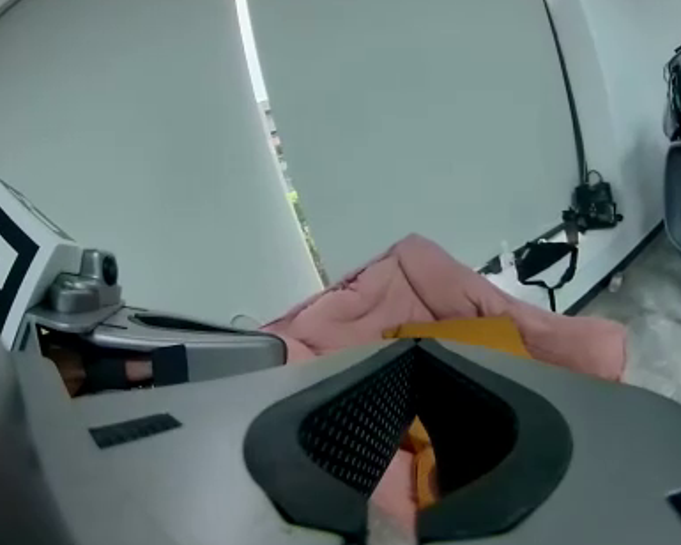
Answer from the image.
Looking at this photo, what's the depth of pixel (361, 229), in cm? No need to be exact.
Depth: 103 centimeters.
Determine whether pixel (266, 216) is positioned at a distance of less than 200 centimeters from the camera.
Yes
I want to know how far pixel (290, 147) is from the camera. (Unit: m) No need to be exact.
It's 0.90 meters away.
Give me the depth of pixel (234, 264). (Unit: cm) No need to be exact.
It's roughly 106 centimeters from the lens.
